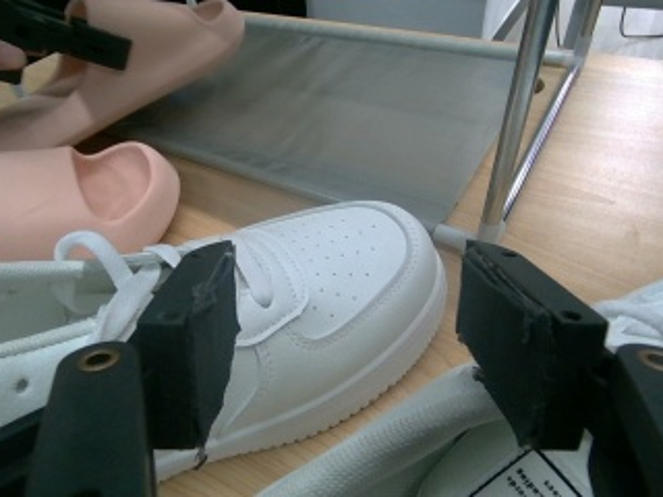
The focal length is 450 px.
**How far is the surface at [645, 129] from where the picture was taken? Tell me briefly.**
It's 0.338 m away.

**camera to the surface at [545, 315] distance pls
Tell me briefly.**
It's about 0.073 m away.

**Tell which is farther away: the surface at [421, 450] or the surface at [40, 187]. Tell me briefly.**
the surface at [40, 187]

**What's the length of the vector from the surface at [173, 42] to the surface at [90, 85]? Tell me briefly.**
0.072 m

